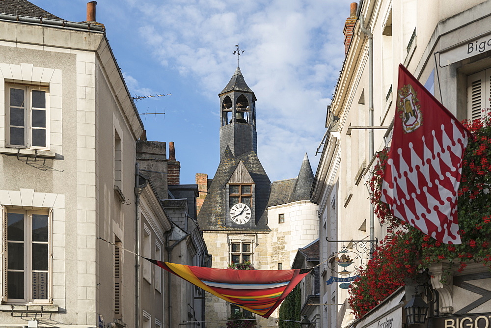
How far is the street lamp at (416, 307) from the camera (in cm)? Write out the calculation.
Edges: (416, 294), (416, 324)
Physical span ≈ 32.3 cm
Apparent span = 324 − 294 = 30 px
Focal length ≈ 730 px
Depth = focal length × physical span ÷ apparent span = 730 × 32.3 ÷ 30 = 786.0 cm
